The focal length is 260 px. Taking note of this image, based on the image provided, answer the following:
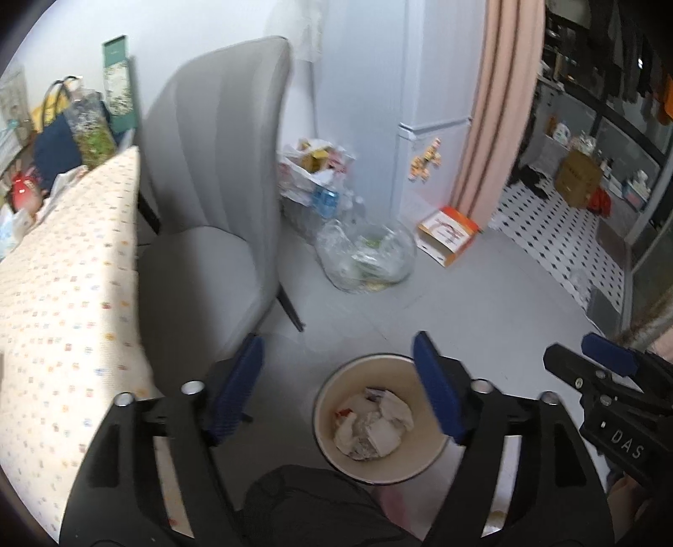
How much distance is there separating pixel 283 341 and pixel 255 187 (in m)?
0.657

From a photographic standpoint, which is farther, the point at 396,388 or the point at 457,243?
the point at 457,243

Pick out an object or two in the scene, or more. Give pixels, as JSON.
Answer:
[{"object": "round cream waste bin", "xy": [326, 404]}, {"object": "dotted cloth", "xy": [63, 303]}]

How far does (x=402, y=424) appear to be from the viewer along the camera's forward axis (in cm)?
54.3

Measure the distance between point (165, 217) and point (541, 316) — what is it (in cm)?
152.6

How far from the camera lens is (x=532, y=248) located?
1183 mm

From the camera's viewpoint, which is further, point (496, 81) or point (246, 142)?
point (496, 81)

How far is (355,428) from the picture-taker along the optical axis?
0.533 metres

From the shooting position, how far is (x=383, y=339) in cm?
90.4

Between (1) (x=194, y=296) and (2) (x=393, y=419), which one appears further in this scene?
(2) (x=393, y=419)

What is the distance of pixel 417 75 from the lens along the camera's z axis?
0.557 metres

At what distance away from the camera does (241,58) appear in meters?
0.356

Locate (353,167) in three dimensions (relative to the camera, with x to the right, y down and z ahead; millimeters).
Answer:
(74, -431, 1032)

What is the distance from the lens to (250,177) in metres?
0.382

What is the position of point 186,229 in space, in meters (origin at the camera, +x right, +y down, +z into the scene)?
(-0.426, -0.113, 0.646)

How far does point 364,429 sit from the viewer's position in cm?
53.4

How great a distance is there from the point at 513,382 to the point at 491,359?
0.142 meters

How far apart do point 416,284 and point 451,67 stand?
0.860 m
